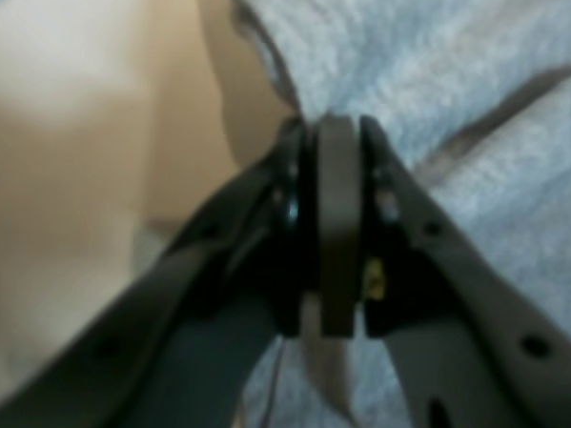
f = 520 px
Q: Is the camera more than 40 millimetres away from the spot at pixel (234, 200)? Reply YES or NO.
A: YES
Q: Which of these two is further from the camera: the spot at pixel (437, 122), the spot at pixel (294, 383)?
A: the spot at pixel (294, 383)
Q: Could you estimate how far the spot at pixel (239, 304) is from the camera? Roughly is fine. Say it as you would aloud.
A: eighty-six millimetres
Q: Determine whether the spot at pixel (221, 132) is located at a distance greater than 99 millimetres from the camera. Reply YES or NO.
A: YES
